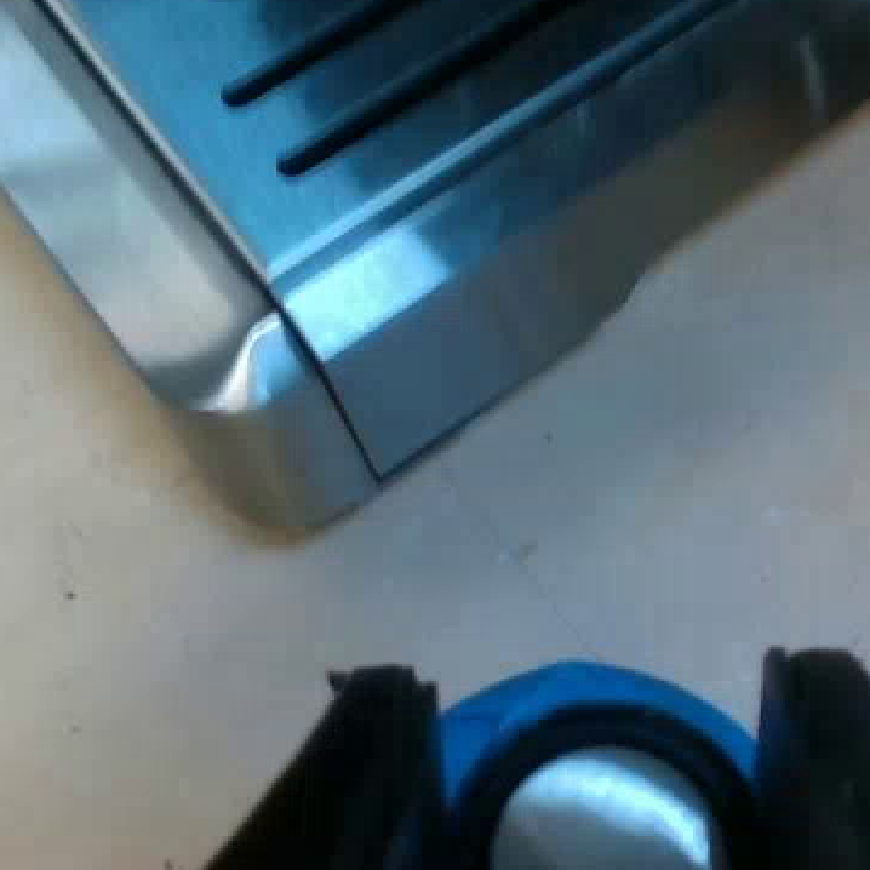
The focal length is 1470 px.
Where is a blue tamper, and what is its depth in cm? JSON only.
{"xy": [599, 846], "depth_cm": 10.7}
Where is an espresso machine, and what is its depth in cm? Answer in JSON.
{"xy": [442, 119], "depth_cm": 23.9}
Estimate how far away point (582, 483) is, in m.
0.279
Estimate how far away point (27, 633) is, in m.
0.266
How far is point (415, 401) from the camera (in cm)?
25.0
